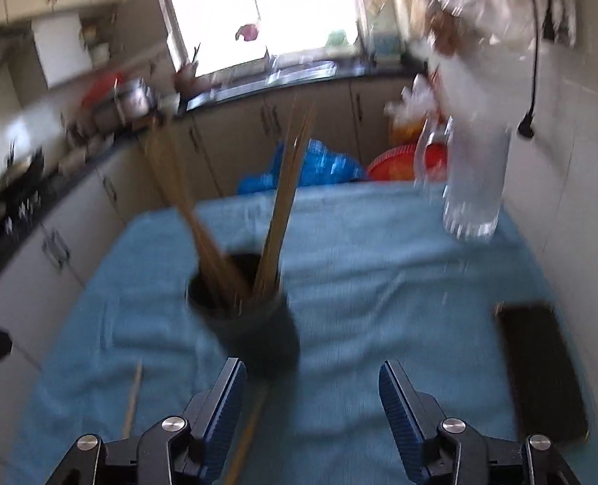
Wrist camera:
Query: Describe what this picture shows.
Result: A two-fingered gripper is over a blue-covered table in a kitchen, with a dark holder of thin sticks, a clear jug and a flat black slab on it.
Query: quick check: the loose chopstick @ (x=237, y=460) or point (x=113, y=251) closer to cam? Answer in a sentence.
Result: It looks like the loose chopstick @ (x=237, y=460) is nearer.
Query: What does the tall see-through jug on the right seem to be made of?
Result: It seems to be made of clear glass or plastic.
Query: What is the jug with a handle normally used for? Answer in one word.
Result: Pouring
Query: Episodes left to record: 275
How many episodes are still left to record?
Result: 275 episodes
